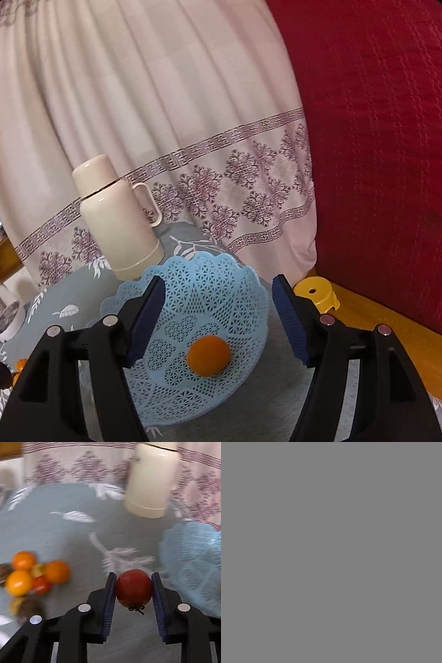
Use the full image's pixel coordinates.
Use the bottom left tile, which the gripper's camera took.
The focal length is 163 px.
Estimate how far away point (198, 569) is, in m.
0.30
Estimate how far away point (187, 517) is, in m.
0.45
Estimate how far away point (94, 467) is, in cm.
54.2
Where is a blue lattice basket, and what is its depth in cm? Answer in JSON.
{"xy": [202, 549], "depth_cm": 33.2}
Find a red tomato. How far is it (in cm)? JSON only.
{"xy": [134, 588], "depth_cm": 10.7}
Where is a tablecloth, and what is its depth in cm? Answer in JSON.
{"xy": [70, 533], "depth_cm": 31.6}
